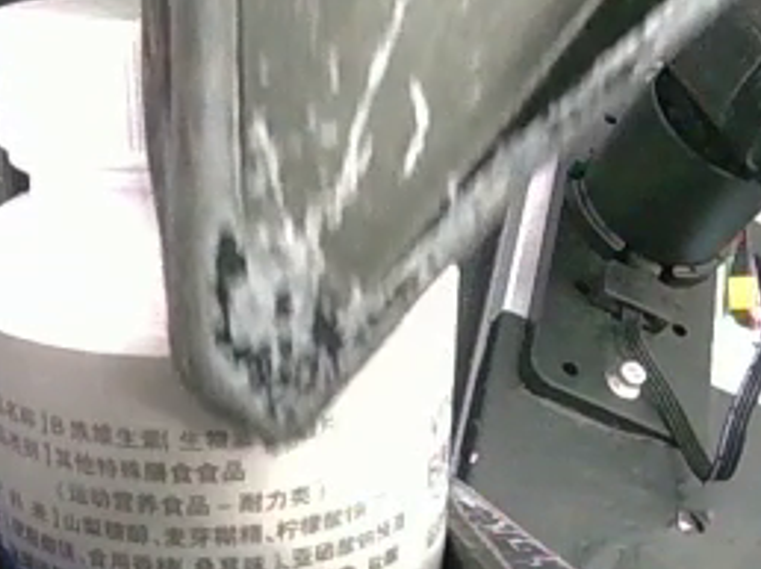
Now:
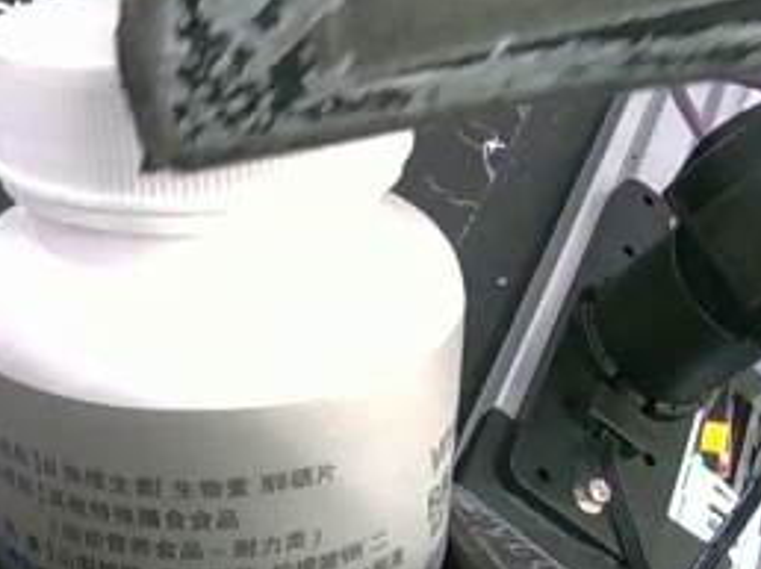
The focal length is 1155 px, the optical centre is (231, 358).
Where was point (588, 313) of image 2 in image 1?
[580, 190]
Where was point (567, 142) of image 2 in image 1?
hidden
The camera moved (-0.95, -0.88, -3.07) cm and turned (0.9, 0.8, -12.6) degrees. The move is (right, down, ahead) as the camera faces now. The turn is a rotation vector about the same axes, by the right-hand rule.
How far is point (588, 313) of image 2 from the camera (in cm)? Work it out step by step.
Match in image 1: (580, 190)
Lens distortion: small
With the camera's turn undone = (580, 190) rotated by (-0.9, -0.8, 12.6) degrees = (588, 287)
Shift in y = 287 - 313 = -26 px
Pixels from centre = 287 - 358 = -71 px
Depth = (focal length * move down - pixels from centre * move ahead) / shift = (1155 * (-0.88) - (-71) * (-3.07)) / (-26) = (-1016.4 - 217.97) / (-26) = -1234.37 / (-26) = 47.5 cm
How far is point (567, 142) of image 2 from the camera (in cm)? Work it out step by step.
Match in image 1: hidden, so can't triangulate
Depth ≈ 57.3 cm
